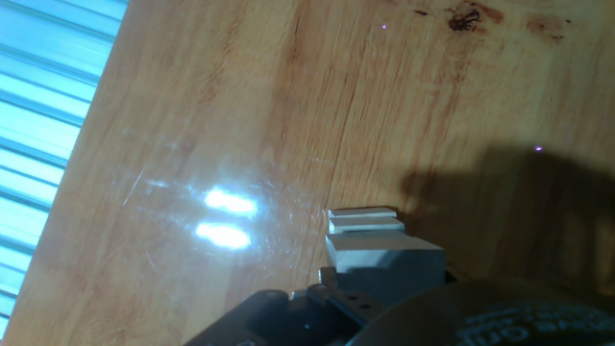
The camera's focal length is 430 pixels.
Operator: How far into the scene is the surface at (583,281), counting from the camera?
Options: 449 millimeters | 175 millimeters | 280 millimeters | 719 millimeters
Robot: 449 millimeters
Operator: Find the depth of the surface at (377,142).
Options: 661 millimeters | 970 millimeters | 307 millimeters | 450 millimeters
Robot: 450 millimeters
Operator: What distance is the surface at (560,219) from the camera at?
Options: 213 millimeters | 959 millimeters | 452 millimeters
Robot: 452 millimeters
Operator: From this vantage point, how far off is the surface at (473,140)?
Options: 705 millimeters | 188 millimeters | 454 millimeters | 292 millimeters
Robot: 454 millimeters
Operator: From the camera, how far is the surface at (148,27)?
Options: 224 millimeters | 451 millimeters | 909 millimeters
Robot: 451 millimeters
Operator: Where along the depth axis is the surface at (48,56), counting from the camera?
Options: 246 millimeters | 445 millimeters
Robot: 445 millimeters
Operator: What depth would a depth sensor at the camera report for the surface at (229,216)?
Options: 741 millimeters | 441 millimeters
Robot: 441 millimeters
